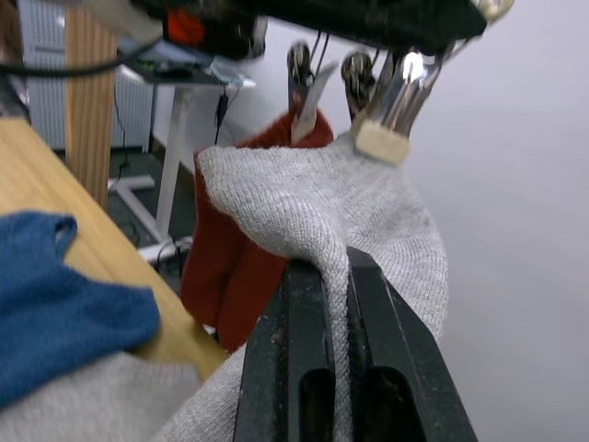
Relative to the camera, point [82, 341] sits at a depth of 0.240 metres.
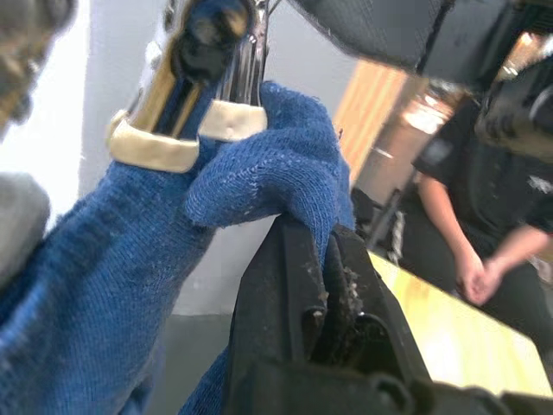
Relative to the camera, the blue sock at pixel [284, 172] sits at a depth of 0.077 metres.
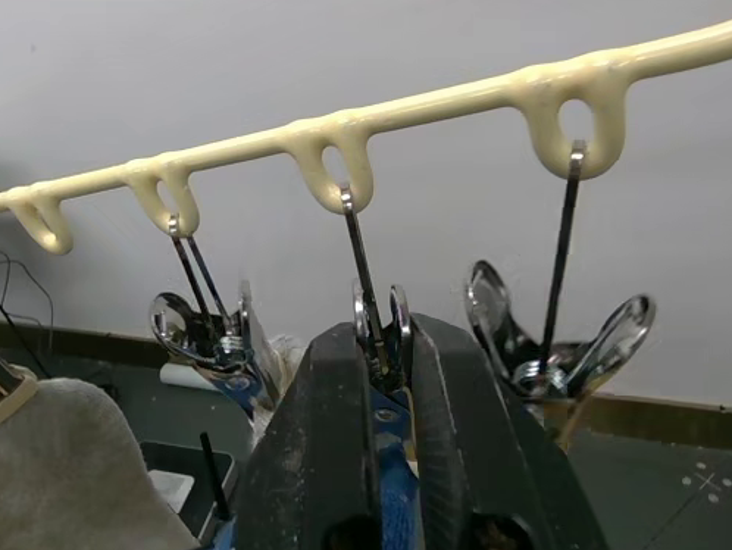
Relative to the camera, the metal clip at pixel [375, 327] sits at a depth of 0.105 metres.
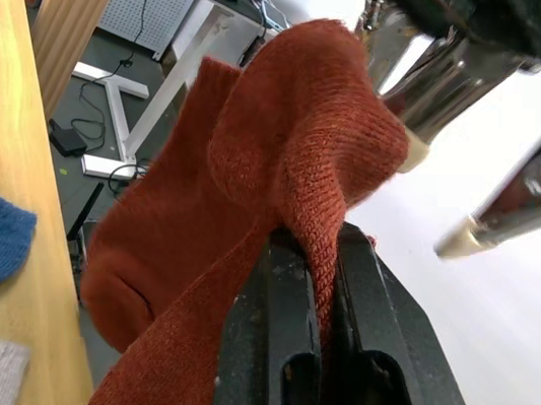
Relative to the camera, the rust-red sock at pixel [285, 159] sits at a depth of 0.085 metres.
